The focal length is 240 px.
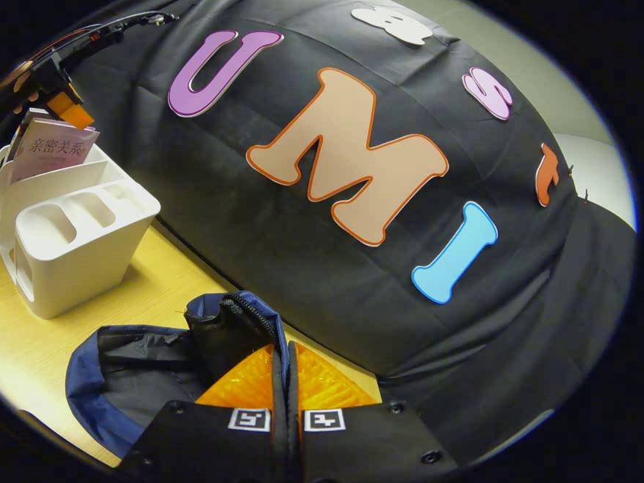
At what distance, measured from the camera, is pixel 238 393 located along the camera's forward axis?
7.6cm

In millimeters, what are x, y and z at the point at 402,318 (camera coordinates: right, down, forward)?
(236, 245, 616)

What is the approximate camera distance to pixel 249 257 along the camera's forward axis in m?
0.56

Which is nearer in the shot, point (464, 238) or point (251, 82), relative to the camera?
point (251, 82)

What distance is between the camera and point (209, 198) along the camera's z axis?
504mm

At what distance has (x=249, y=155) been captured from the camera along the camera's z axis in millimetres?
450

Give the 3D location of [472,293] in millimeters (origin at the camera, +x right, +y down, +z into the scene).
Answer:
(452, 167, 579)

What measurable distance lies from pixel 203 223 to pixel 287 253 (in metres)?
0.23

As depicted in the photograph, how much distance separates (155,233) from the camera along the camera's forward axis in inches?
21.41

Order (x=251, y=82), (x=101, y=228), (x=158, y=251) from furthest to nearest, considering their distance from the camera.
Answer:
1. (x=158, y=251)
2. (x=251, y=82)
3. (x=101, y=228)

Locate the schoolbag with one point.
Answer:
[141, 362]

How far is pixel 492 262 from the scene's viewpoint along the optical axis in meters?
0.54

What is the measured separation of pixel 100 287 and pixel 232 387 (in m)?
0.38

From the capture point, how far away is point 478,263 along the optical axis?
1.787ft

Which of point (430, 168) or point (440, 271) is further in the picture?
point (440, 271)

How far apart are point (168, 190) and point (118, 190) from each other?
0.767 feet

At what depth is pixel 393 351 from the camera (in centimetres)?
67.3

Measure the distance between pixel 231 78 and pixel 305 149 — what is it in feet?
0.78
